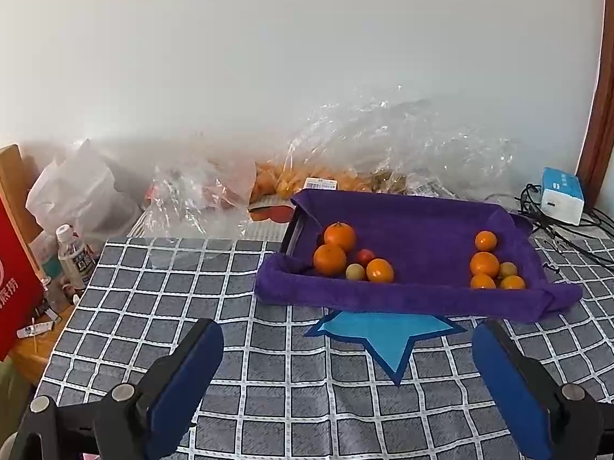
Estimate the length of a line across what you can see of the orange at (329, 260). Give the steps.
True size ≈ 4.0 cm
Edge pixels: (312, 260), (346, 260)
Size in the image = 346 - 312 = 34 px
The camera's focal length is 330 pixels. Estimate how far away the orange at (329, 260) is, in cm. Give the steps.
Depth = focal length * true size / size in the image = 330 * 4.0 / 34 = 38.8 cm
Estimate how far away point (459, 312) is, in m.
0.36
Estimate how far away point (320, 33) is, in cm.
51.8
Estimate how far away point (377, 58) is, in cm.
54.8
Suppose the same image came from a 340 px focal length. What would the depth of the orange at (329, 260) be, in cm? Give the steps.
Depth = focal length * true size / size in the image = 340 * 4.0 / 34 = 40.0 cm
